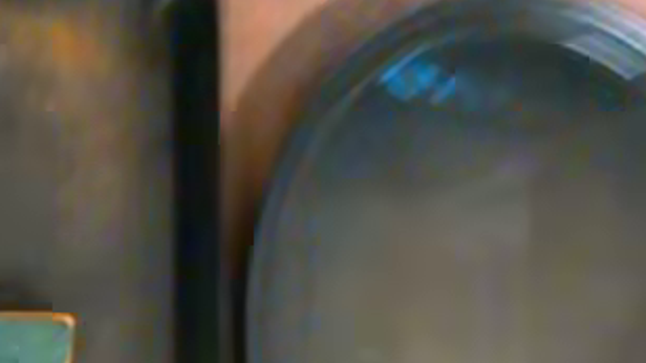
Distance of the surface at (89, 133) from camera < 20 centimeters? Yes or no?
No.
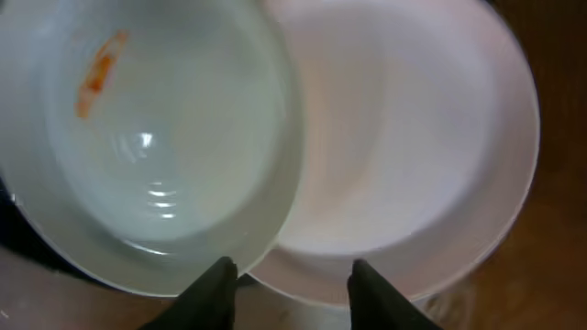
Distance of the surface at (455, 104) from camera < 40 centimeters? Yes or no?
Yes.
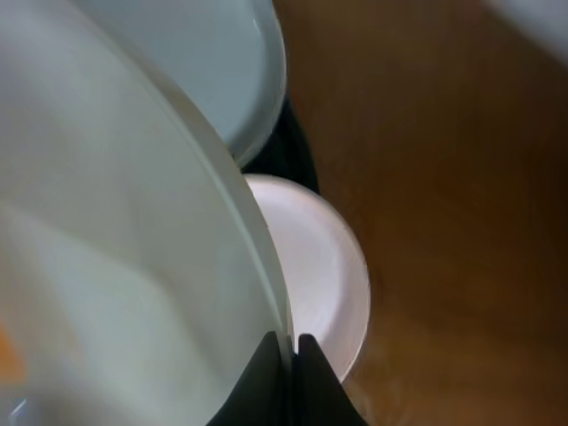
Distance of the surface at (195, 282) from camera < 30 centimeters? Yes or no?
Yes.
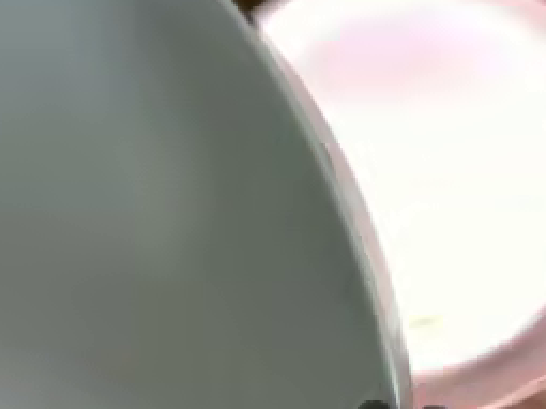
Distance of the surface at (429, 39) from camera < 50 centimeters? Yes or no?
Yes.
